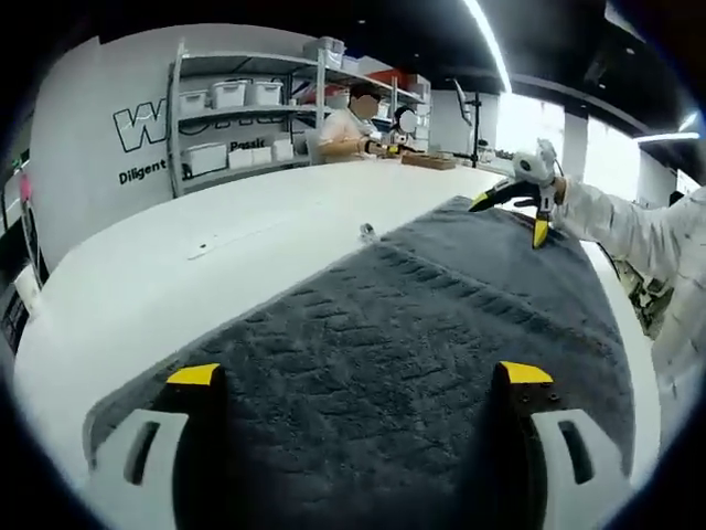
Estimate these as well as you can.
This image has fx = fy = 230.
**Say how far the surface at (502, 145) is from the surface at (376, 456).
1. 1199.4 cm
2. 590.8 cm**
2

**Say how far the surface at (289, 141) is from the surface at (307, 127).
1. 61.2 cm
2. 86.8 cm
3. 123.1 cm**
1

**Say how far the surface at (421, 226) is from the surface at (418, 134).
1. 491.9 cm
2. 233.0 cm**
1

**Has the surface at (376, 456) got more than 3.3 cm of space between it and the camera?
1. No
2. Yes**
2

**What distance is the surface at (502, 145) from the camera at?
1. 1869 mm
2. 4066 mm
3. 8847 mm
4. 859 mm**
2

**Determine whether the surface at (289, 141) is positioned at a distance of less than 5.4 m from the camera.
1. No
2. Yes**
2

